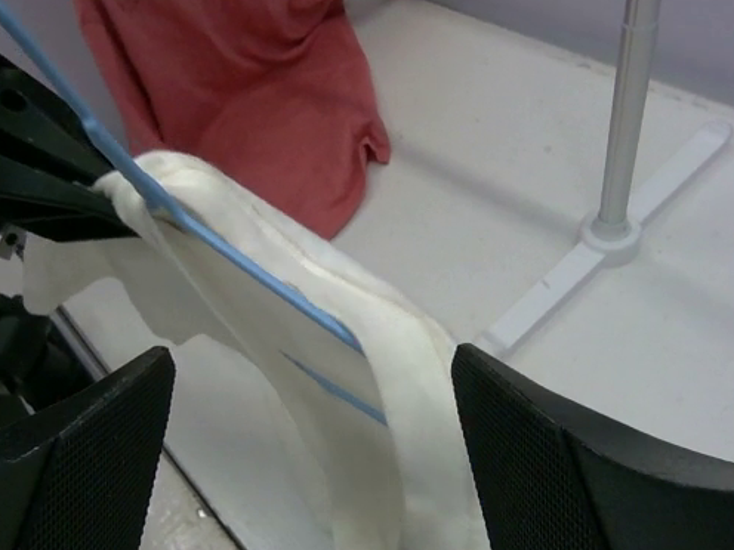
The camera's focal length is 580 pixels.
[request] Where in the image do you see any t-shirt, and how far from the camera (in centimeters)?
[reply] x=410, y=395, 17 cm
